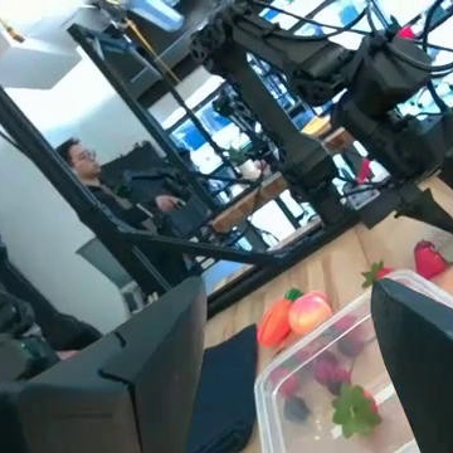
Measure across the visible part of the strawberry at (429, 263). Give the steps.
Actual size ≈ 4.2 cm
Opposite edges: (415, 245), (438, 274)
Apparent size = √((438 - 415)² + (274 - 245)²) = 37 px
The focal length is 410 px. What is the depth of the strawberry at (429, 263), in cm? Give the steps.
Depth = focal length × actual size / apparent size = 410 × 4.2 / 37 = 46.5 cm
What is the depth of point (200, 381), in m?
0.576
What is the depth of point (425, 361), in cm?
8.1
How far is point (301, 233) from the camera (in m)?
0.827
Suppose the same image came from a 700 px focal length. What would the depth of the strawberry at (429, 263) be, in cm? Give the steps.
Depth = focal length × actual size / apparent size = 700 × 4.2 / 37 = 79.5 cm
